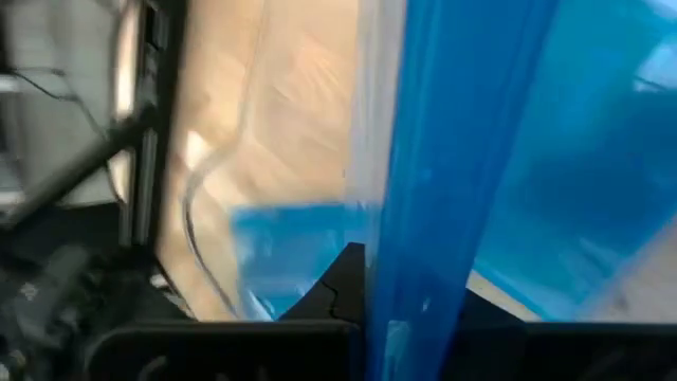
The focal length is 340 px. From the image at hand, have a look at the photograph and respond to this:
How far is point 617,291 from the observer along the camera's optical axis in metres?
0.146

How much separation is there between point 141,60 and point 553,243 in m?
0.413

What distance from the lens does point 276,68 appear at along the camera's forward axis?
267 millimetres

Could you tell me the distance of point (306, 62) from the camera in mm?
246

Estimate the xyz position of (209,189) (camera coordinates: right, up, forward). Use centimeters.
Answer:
(-13.8, 0.3, 36.5)

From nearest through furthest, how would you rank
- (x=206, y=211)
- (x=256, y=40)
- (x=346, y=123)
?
(x=346, y=123)
(x=256, y=40)
(x=206, y=211)

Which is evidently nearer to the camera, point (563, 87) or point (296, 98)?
point (563, 87)

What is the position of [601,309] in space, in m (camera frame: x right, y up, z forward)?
(0.116, -0.052, 0.151)

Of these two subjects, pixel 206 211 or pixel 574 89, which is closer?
pixel 574 89

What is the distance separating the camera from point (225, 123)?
0.325 m

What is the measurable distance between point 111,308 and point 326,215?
0.174 meters

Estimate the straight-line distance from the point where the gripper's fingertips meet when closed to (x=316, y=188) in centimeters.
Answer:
15.4

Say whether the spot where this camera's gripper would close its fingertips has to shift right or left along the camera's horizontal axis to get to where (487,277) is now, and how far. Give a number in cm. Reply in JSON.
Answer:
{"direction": "right", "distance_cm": 6.7}

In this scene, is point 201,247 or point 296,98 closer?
point 296,98

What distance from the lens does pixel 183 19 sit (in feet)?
1.110

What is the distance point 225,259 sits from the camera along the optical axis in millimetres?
367

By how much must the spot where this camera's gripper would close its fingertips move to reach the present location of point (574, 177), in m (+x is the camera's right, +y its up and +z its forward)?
(0.091, 0.025, 0.039)

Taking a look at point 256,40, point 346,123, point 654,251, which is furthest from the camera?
point 256,40

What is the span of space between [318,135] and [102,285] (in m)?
0.192

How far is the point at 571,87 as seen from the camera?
14.3cm

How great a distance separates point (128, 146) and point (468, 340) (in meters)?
0.409

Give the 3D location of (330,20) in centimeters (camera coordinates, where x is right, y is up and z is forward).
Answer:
(-0.6, 11.4, 22.6)

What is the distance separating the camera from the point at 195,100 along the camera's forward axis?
35.4 cm

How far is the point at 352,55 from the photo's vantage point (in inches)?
8.62

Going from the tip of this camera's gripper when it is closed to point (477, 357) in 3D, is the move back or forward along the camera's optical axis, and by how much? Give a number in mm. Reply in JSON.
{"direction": "back", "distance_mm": 63}

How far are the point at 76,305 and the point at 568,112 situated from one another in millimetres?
306

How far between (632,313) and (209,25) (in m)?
0.362
